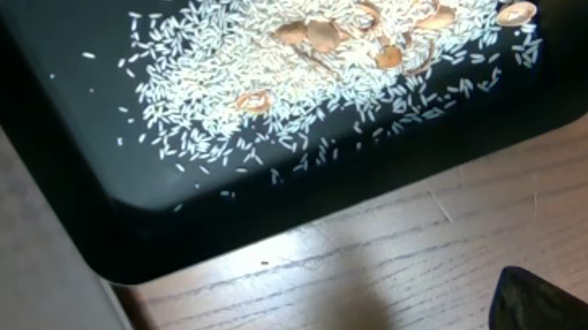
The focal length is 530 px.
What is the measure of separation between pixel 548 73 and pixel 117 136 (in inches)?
9.03

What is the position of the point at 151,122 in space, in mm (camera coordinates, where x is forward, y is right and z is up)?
(286, -80, 24)

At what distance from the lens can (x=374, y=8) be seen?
260 millimetres

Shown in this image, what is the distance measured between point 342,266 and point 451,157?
0.097m

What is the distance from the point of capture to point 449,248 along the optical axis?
32.5 cm

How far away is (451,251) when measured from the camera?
32.6 cm

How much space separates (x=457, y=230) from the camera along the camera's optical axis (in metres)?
0.320

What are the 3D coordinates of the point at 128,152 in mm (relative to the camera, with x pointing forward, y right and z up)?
(294, -95, 7)

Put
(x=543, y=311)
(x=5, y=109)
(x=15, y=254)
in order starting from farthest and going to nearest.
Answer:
1. (x=15, y=254)
2. (x=5, y=109)
3. (x=543, y=311)

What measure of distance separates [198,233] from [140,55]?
10.7cm

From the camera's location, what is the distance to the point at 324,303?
340 mm

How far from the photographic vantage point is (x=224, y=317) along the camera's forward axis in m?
0.344

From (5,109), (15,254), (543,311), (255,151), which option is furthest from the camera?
(15,254)

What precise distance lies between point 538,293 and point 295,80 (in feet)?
0.652

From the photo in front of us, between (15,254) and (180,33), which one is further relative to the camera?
(15,254)

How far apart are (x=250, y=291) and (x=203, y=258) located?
60mm

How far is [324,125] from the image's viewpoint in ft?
0.949

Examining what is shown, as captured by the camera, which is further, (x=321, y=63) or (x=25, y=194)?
(x=25, y=194)

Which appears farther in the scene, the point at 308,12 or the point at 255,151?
the point at 255,151

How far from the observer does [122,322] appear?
337mm

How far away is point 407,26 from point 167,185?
0.516 ft

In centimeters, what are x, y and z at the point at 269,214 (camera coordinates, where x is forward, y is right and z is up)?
(29.6, -1.5, -2.7)

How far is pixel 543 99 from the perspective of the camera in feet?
0.902
